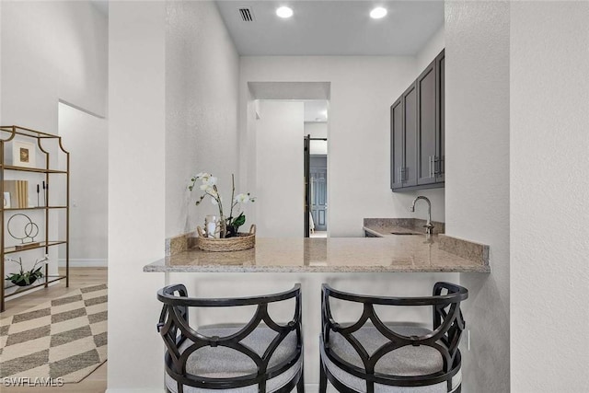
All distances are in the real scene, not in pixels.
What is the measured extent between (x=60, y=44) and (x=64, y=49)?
78mm

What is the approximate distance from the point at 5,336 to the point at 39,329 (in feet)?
0.67

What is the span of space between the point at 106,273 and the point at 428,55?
4.93 metres

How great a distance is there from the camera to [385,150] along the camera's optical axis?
3861 millimetres

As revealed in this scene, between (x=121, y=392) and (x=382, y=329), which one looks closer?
(x=382, y=329)

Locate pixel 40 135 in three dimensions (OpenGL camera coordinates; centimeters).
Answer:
(-287, 69, -382)

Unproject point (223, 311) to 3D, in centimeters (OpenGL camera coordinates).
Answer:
(-37, -60, -177)

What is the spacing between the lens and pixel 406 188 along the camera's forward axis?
3.24m

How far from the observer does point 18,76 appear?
3502 millimetres

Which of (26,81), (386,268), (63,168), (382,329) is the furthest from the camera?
(63,168)

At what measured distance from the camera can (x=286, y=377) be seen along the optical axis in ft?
3.79

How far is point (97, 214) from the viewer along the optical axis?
538 cm

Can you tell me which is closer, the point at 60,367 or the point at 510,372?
the point at 510,372

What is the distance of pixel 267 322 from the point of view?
3.55ft

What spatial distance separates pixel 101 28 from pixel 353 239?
494 cm

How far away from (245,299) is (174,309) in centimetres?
25

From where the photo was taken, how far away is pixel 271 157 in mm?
5664

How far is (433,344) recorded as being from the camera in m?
1.06

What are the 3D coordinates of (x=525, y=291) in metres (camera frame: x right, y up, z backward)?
(0.83, -0.34, -1.21)

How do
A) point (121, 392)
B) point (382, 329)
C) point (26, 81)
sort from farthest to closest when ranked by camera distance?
point (26, 81) > point (121, 392) > point (382, 329)

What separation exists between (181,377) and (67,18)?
4.82 m

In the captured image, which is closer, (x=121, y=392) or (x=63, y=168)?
(x=121, y=392)

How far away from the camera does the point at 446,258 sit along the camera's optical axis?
157 cm
